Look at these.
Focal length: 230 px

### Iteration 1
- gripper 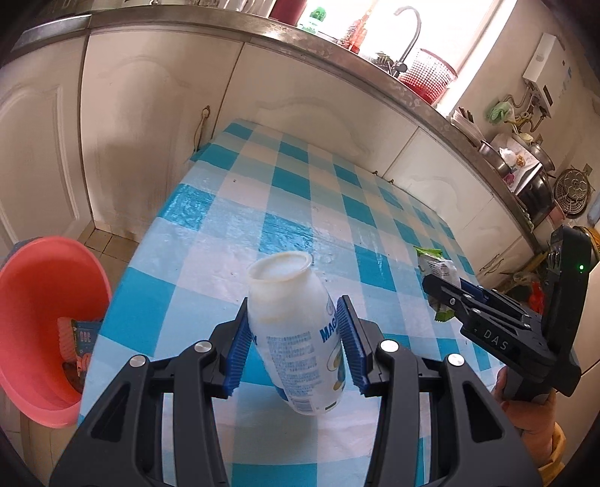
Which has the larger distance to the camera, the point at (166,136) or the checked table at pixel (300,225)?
The point at (166,136) is further.

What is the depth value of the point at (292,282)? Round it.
That's 9 cm.

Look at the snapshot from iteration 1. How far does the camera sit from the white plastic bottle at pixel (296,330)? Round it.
It's about 9 cm away.

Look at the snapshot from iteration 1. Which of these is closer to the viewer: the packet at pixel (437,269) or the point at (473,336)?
It's the point at (473,336).


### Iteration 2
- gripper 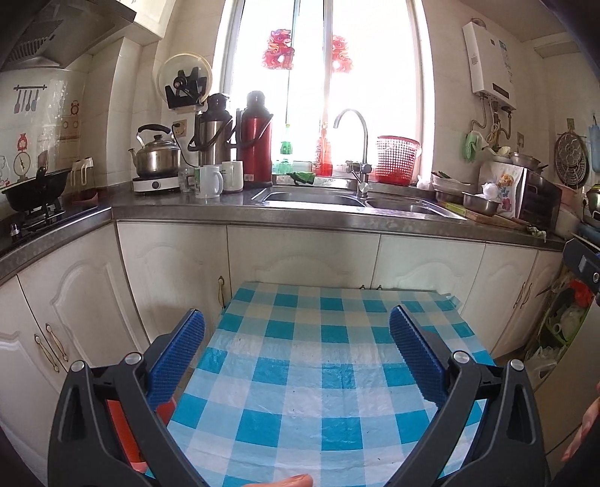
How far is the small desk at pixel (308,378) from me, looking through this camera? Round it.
Its depth is about 33 cm.

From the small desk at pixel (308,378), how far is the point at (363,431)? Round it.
13 cm

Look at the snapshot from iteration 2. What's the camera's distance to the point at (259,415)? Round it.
Roughly 25 cm.

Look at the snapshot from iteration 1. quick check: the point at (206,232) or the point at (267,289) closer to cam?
I'd say the point at (267,289).

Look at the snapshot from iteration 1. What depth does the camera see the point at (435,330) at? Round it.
Looks like 23 cm.

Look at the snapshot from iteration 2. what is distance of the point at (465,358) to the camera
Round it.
Somewhere near 6 cm.

